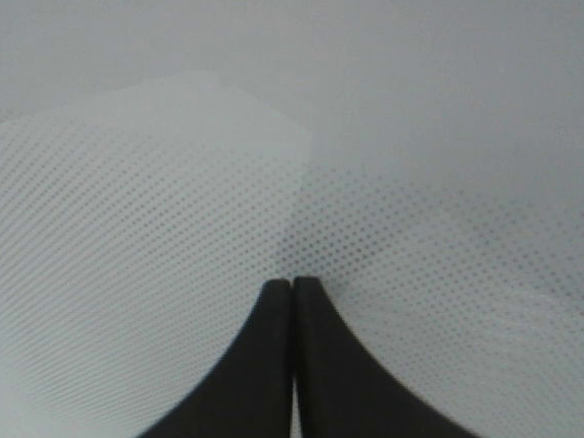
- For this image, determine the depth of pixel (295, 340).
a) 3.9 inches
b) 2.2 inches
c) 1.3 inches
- a
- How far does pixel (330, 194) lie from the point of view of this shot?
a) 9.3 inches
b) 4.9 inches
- b
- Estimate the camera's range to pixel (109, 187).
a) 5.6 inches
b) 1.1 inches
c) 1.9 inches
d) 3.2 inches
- a
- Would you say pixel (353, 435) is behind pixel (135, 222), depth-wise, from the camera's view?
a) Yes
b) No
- b
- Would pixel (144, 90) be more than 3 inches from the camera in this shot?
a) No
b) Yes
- b
